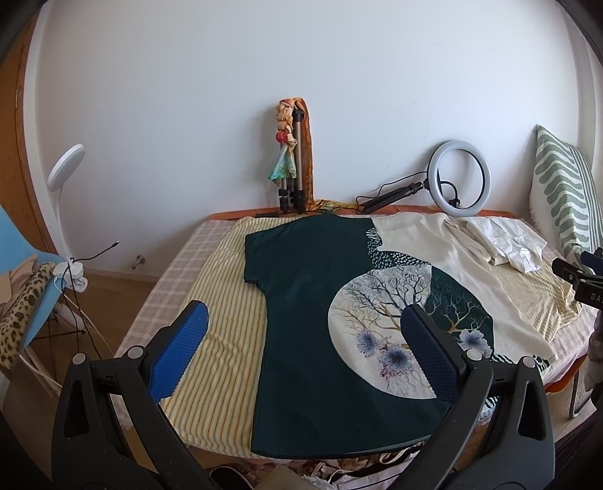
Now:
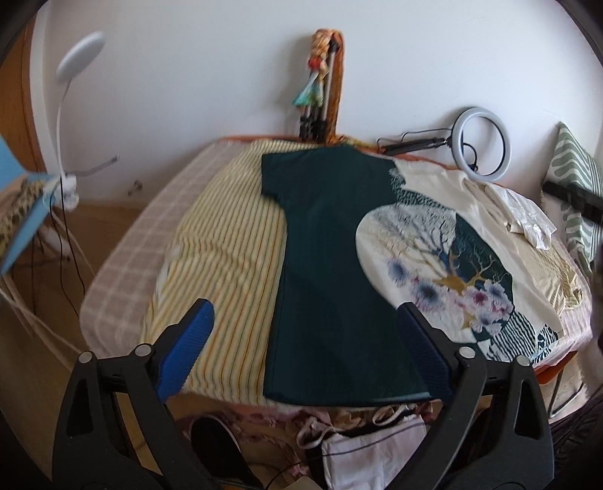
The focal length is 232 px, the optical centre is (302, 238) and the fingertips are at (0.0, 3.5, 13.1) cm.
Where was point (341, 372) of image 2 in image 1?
[313, 433]
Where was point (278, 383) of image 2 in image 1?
[261, 443]
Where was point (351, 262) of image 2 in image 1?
[323, 340]
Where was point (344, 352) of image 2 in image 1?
[316, 418]
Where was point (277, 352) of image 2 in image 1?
[260, 419]
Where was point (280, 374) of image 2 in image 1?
[262, 436]
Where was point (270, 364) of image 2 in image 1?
[254, 428]
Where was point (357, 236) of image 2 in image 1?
[330, 314]
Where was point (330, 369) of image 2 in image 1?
[304, 431]
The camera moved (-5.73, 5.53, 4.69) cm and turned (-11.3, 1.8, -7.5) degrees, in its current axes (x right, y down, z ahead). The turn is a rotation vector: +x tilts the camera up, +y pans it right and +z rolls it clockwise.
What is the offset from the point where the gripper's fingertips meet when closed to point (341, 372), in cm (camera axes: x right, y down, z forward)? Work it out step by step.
Same point in image 1: (313, 433)
Lens distortion: too large to triangulate
Depth ≈ 19.0 cm
Right of the camera ≈ 3.7 cm
Down from the camera ≈ 12.5 cm
From the fingertips = (right, down, depth) − fingertips = (3.7, 12.5, 19.0) − (0.0, 3.5, 13.1) = (3.7, 9.0, 5.9) cm
Is that point where the fingertips would close? no
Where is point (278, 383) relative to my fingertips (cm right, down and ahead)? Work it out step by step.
Same point in image 1: (261, 443)
Lens distortion: too large to triangulate
Depth ≈ 17.4 cm
Right of the camera ≈ -2.1 cm
Down from the camera ≈ 12.7 cm
From the fingertips = (right, down, depth) − fingertips = (-2.1, 12.7, 17.4) − (0.0, 3.5, 13.1) = (-2.1, 9.2, 4.3) cm
Is that point where the fingertips would close? no
